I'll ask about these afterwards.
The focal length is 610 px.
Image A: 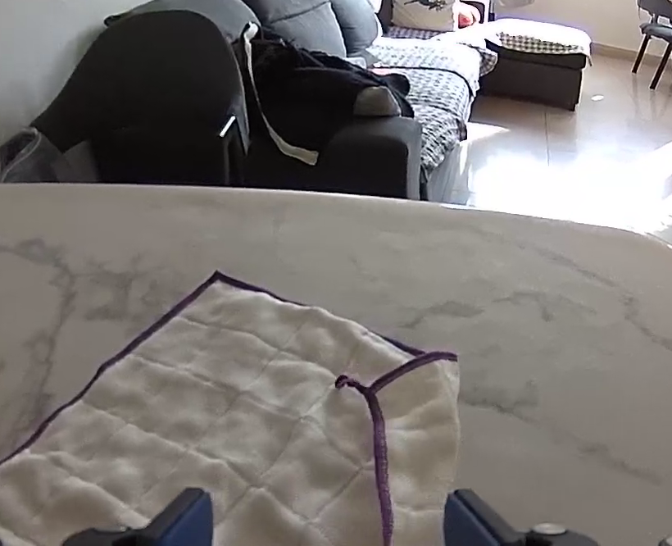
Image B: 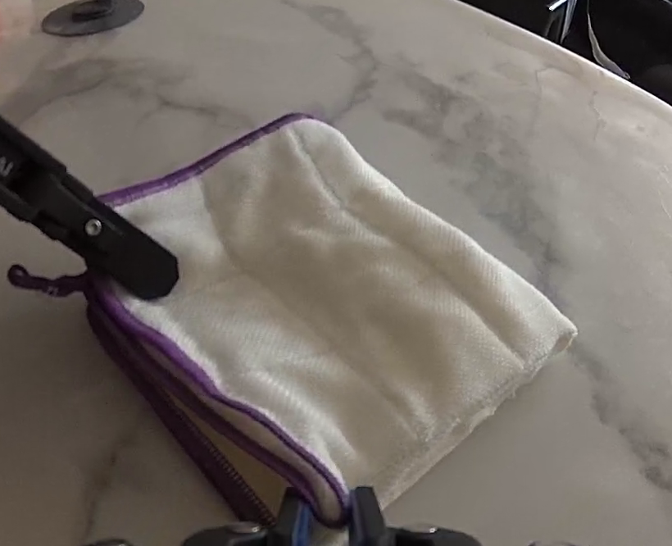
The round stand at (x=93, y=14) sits 1.4 ft from the camera.
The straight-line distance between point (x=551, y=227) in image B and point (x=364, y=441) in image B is 0.6 ft.
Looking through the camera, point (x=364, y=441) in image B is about 0.5 ft away.
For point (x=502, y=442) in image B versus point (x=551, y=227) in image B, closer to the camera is point (x=502, y=442) in image B.
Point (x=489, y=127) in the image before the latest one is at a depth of 9.5 ft.
